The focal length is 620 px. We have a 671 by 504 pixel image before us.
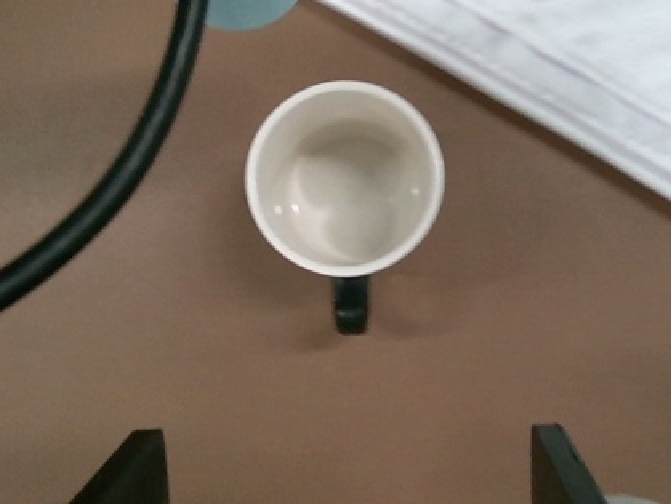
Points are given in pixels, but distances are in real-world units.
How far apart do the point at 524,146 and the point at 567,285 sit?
0.085 m

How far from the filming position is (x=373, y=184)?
0.358 m

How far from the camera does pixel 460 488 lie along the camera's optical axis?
13.85 inches

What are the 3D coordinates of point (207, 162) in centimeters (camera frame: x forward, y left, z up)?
(37.9, 7.6, 5.4)

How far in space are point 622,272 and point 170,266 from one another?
0.866ft

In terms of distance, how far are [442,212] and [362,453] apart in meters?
0.145

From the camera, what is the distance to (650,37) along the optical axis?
346mm

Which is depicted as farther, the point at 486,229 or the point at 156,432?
the point at 486,229

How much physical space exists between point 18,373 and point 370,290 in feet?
0.675

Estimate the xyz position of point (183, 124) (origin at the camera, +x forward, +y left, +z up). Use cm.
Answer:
(38.2, 9.2, 7.8)

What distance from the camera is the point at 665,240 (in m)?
0.346

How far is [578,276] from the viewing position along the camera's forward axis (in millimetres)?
350

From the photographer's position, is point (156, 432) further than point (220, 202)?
No

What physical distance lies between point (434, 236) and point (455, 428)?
0.360 feet

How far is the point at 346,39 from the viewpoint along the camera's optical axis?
0.369 m

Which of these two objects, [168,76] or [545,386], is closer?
[168,76]

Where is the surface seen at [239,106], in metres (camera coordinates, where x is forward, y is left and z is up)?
(0.378, 0.058, 0.089)

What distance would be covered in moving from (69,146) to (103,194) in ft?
0.790

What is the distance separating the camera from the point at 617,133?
13.69 inches

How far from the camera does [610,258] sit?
0.349 metres

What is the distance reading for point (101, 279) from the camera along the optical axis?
1.236 ft
